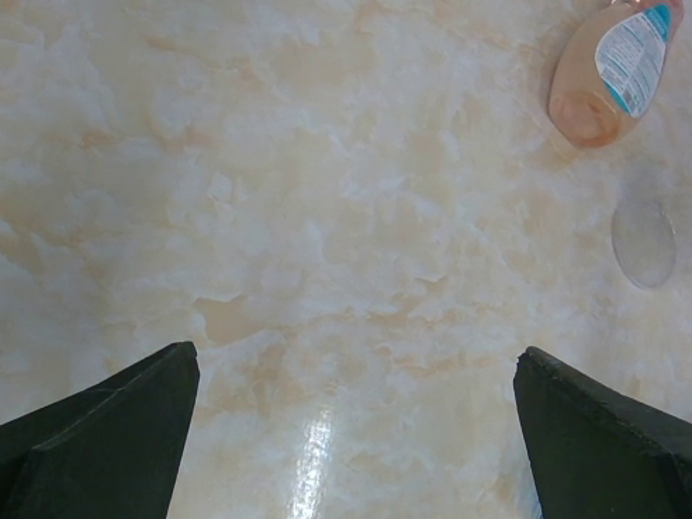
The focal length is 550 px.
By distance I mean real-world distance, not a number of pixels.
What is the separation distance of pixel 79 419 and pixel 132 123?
26.2cm

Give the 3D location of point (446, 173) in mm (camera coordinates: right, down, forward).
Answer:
(74, -63, 411)

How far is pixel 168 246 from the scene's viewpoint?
1.034 ft

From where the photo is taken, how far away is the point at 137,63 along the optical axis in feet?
1.072

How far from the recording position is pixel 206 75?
0.344 meters

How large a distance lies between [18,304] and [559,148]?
41.1 cm

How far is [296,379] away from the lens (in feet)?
1.092

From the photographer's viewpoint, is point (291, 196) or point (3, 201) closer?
point (3, 201)

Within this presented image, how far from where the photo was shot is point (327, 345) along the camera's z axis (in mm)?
346

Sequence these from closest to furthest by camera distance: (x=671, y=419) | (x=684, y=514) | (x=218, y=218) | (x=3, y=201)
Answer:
(x=684, y=514) → (x=671, y=419) → (x=3, y=201) → (x=218, y=218)

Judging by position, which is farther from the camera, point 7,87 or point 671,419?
point 7,87

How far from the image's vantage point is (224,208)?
333 millimetres

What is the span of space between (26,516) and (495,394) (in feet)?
1.186

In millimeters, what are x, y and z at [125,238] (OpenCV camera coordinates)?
(-122, -11, 306)

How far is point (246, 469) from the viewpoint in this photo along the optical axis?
31.0 centimetres

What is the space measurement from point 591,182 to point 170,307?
36.6 centimetres

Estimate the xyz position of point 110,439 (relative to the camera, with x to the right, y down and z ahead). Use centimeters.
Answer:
(-4.3, 3.3, 9.7)

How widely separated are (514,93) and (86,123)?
0.323 meters

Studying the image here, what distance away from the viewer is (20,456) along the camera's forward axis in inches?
2.92

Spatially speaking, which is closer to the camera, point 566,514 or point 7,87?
point 566,514

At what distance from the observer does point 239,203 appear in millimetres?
338

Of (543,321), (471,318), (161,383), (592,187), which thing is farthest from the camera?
(592,187)

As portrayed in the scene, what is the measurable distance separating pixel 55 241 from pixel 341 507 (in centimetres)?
22.5
